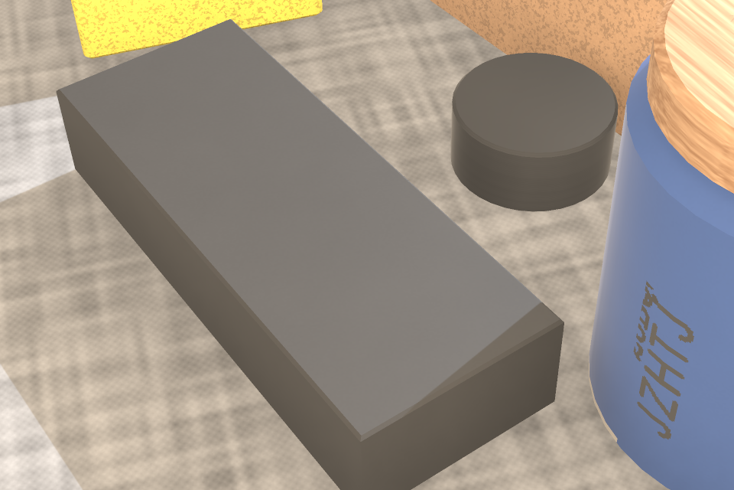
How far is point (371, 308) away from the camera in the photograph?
1.060 ft

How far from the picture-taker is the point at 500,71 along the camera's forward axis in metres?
0.405

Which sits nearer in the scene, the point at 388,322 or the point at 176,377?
the point at 388,322

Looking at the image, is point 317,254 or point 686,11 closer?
point 686,11

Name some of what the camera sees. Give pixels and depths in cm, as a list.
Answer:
- cylinder (533, 131): 38.4 cm

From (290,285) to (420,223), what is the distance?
0.040 meters

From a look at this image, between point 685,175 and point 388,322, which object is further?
point 388,322

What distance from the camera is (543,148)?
1.241 ft

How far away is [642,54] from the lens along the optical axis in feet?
1.285

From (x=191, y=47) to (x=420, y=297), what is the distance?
12.6 cm

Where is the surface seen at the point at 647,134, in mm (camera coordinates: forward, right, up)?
(272, 59, 23)

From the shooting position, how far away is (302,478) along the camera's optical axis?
0.327 metres

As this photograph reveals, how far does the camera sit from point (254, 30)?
464 millimetres

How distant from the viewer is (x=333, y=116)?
377 mm

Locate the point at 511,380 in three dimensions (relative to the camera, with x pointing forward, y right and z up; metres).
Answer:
(0.321, 0.036, -0.034)

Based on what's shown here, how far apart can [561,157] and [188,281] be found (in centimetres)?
11.4

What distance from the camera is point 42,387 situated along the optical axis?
35.0 centimetres

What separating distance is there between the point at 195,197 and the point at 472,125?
0.288 feet
